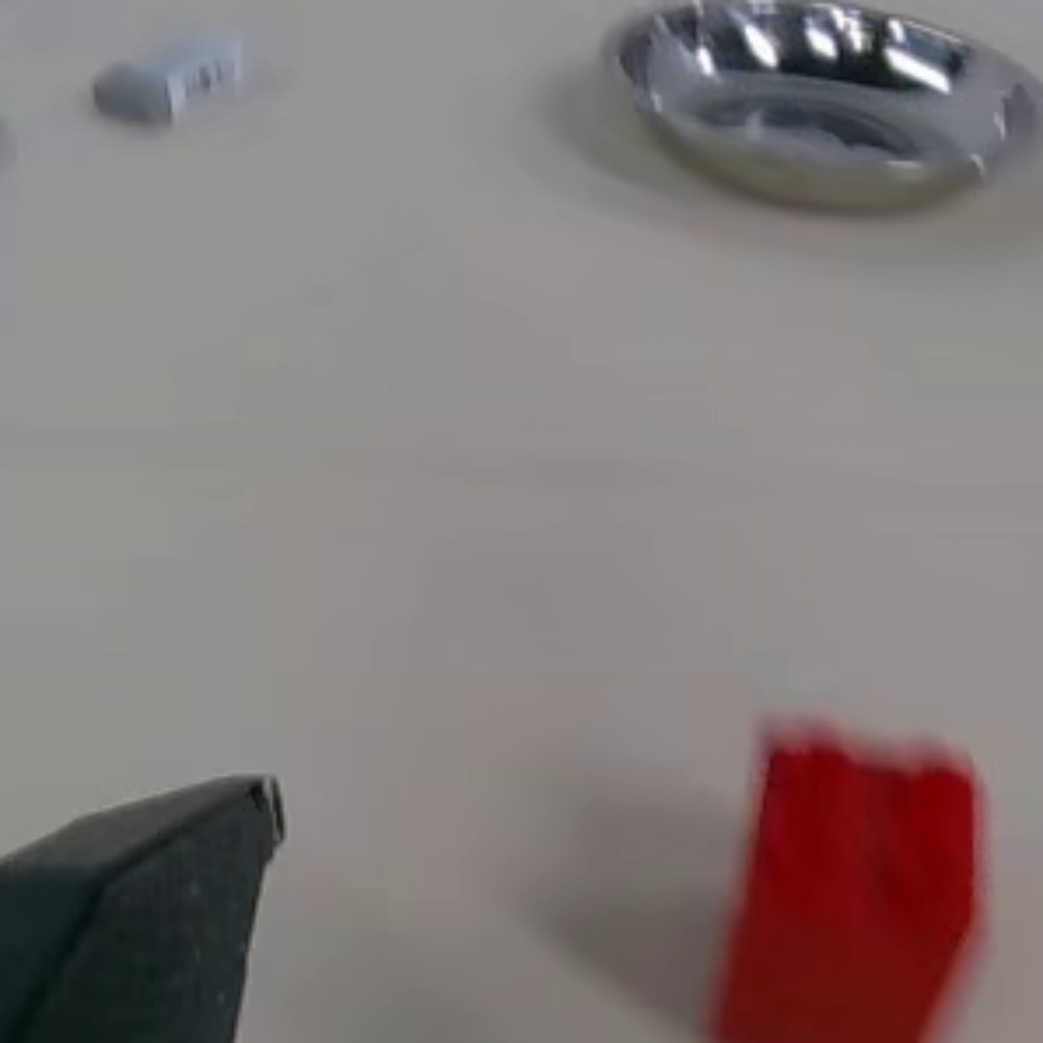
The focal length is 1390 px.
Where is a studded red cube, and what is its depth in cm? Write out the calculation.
Location: (852, 897)
Edges: (743, 882), (976, 927)
Size in the image = √((976 − 743)² + (927 − 882)²) = 237 px
True size ≈ 3.1 cm
Distance = focal length × true size / size in the image = 1390 × 3.1 / 237 = 18.2 cm
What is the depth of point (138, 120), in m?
0.445
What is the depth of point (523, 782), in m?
0.241
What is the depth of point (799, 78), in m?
0.505
